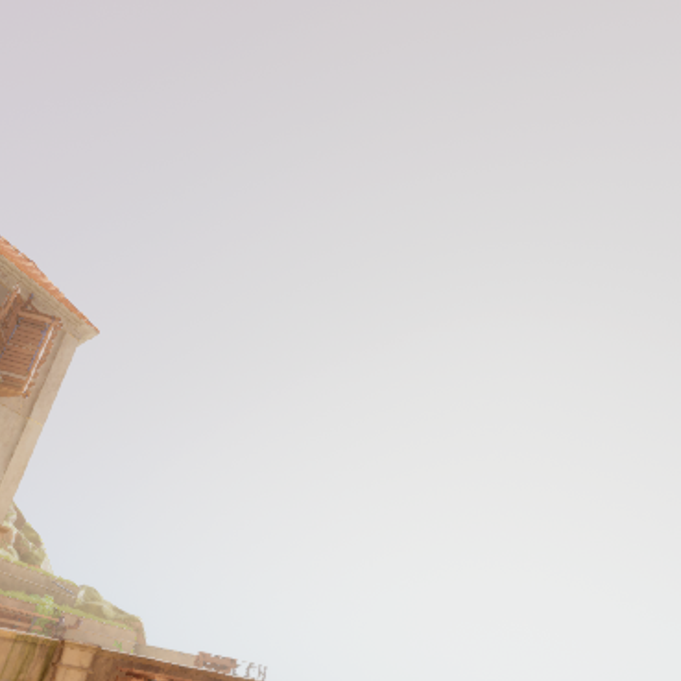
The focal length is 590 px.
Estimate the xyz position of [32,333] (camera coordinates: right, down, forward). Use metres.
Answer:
(-11.26, -0.13, 21.32)

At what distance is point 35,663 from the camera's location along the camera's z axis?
8.42 meters

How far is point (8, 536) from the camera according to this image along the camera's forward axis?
112 ft

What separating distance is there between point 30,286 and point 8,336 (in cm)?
215

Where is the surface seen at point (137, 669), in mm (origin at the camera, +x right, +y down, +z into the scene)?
(-3454, 5620, 9444)

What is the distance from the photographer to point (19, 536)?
118 ft

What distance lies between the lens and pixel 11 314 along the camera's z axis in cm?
2094

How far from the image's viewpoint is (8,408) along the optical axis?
20.6 metres

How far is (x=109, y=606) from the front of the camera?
116 feet

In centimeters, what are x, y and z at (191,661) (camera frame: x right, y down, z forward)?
(-939, 2027, 3497)

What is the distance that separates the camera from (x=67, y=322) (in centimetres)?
2332

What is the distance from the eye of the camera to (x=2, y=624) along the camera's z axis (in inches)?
930

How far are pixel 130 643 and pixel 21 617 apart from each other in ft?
23.6

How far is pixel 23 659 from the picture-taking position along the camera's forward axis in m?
8.31
